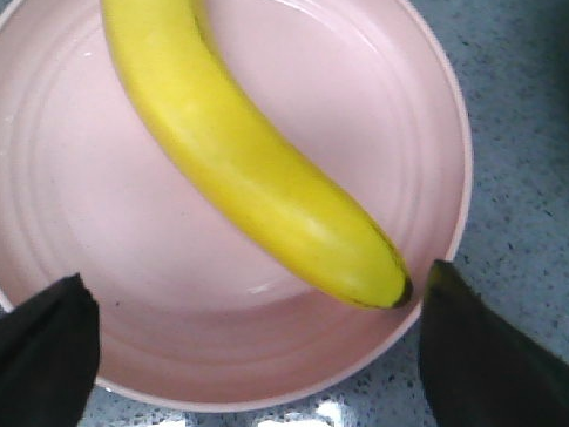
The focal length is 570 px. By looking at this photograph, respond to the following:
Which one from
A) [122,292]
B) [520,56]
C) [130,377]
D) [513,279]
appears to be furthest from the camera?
[520,56]

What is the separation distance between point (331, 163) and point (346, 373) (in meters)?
0.09

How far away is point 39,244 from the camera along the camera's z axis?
22.0cm

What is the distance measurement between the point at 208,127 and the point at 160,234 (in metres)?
0.06

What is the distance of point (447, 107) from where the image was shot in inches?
9.36

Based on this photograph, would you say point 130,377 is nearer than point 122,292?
Yes

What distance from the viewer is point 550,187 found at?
258 millimetres

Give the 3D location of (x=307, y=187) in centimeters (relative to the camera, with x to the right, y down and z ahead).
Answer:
(0.8, -0.9, 20.5)

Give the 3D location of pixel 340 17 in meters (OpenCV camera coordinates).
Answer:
(0.025, -0.087, 0.254)

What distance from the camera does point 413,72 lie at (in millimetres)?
245

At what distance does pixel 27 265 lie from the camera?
212mm

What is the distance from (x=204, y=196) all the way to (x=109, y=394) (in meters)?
0.09

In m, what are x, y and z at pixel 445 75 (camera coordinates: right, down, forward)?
(0.066, -0.057, 0.238)

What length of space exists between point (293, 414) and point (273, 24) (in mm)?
167

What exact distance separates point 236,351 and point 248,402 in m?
0.02

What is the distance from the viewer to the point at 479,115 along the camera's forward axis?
262 millimetres

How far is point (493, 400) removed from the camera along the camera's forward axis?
0.09 m

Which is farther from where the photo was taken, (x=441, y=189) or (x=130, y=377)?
(x=441, y=189)

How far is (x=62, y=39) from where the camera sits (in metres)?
0.24

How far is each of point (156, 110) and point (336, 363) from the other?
112 mm

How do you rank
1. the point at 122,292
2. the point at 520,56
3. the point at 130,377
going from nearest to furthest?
1. the point at 130,377
2. the point at 122,292
3. the point at 520,56

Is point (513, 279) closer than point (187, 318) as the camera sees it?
No

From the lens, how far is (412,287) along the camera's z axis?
21.9cm
